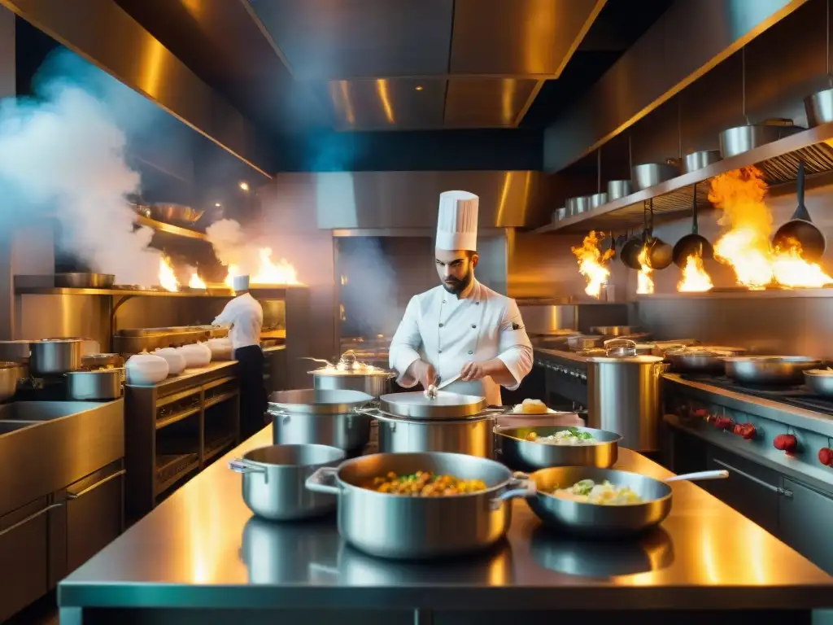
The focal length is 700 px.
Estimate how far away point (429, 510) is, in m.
1.175
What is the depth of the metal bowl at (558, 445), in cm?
168.3
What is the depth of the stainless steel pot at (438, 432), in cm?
160.6
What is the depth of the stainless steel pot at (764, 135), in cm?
303.9
